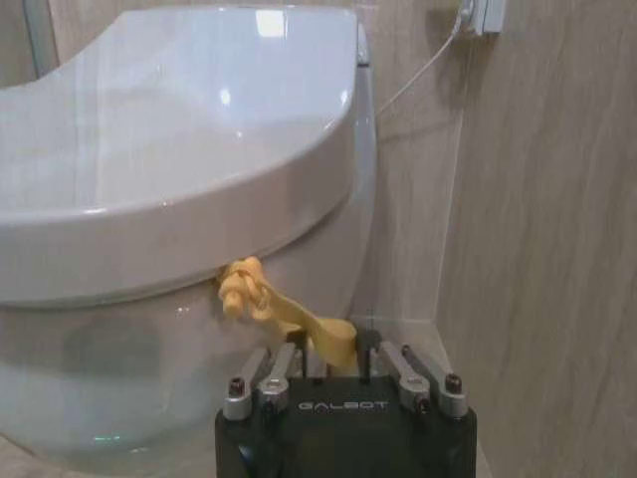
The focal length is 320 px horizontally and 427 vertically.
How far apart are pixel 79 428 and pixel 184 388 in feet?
0.20

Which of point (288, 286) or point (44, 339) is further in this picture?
point (288, 286)

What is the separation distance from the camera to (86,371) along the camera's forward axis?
18.1 centimetres

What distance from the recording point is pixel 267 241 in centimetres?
22.1

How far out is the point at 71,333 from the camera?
176mm

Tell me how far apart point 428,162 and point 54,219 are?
0.72 m

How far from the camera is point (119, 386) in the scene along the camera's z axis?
0.19m

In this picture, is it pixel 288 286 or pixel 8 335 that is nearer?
pixel 8 335

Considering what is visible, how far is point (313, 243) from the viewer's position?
268 millimetres

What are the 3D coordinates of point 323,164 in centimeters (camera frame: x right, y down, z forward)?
(0.2, -4.8, 26.8)

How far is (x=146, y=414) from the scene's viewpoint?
194 millimetres

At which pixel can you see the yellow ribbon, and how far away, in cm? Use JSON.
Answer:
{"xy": [290, 314], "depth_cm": 20.3}

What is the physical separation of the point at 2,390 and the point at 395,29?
0.74 m

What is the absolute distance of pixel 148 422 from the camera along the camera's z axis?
196mm

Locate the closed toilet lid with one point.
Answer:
[178,128]

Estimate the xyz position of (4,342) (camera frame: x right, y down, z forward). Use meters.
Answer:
(-0.172, 0.041, 0.174)

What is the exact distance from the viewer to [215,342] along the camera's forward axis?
0.20 meters

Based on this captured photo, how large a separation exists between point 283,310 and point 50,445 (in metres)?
0.15
